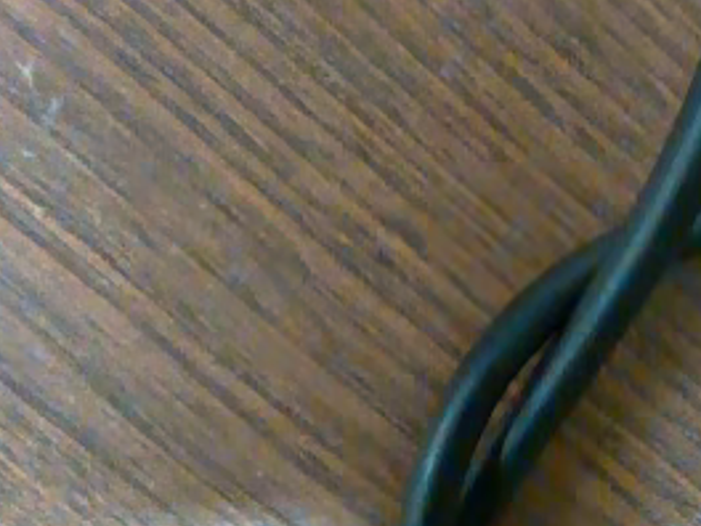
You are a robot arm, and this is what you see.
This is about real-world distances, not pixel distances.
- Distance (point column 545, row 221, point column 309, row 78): 3.1 cm.
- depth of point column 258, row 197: 9.9 cm.
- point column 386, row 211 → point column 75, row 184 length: 3.5 cm.
